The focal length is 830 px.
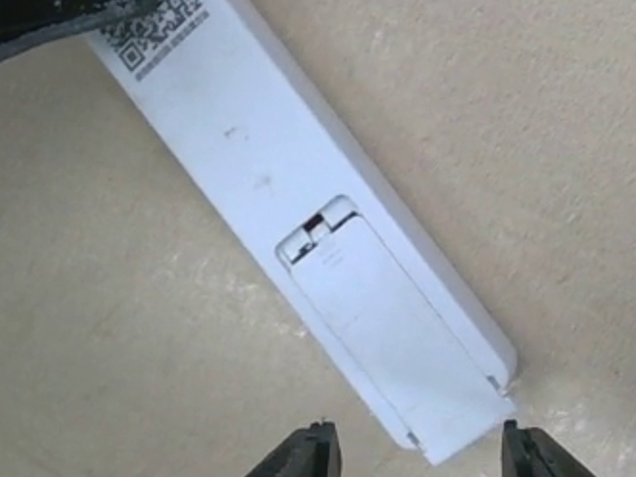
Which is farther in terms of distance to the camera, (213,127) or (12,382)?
(12,382)

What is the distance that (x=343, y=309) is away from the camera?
20.5 cm

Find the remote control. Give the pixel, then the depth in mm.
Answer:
(313, 221), 204 mm

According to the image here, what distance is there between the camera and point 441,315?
7.78 inches

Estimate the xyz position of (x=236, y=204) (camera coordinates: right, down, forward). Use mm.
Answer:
(-19, -8, 210)

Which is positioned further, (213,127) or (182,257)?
(182,257)

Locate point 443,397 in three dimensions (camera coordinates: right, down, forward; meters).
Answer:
(0.031, 0.039, 0.201)

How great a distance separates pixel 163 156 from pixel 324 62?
0.174ft

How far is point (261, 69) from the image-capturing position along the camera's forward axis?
0.204m

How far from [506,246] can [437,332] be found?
1.21 inches

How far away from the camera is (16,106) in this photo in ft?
0.827

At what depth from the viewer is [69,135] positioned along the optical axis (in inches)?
9.76

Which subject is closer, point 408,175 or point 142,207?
point 408,175

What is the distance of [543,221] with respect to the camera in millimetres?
206

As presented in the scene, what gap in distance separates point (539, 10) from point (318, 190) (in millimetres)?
69

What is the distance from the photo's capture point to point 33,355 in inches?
10.33

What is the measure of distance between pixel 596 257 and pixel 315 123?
0.077 meters

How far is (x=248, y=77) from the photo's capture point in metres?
0.205
